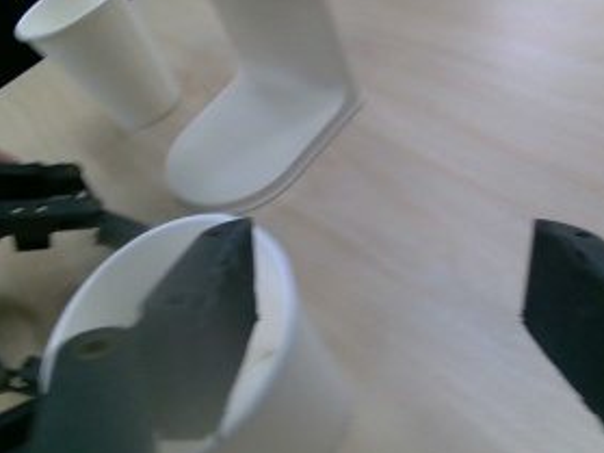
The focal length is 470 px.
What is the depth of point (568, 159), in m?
0.240
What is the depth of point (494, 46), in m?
0.308
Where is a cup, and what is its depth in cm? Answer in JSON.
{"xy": [81, 27], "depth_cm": 29.2}
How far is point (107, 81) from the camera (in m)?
0.322
